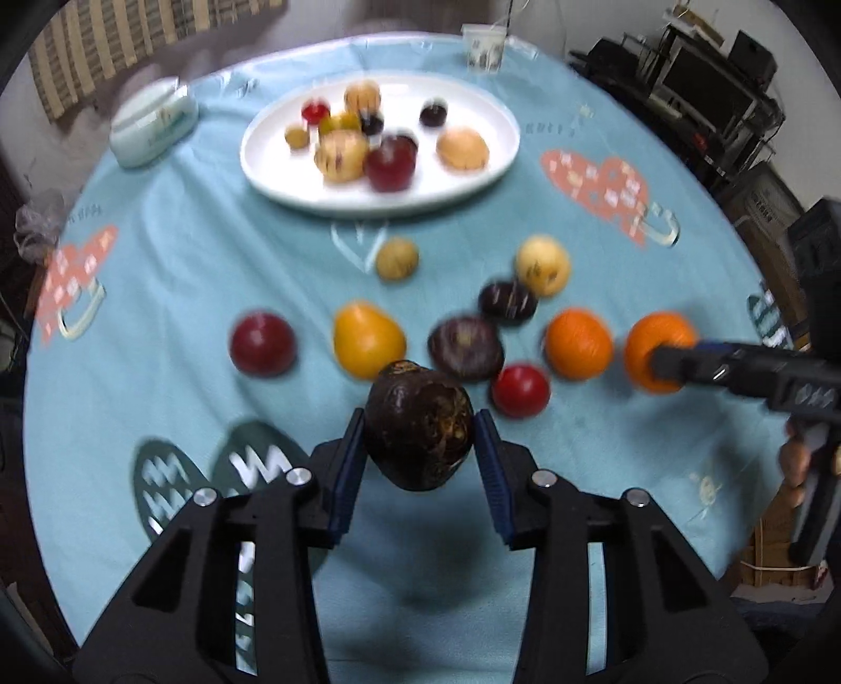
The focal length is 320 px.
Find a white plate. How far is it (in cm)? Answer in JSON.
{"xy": [274, 173], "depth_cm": 23.2}
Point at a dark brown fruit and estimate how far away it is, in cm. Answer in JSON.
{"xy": [419, 428], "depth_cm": 10.4}
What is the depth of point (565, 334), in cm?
16.8
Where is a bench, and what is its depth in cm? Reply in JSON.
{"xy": [158, 273], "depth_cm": 19.1}
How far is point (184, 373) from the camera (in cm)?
16.3
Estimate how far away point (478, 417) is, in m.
0.12
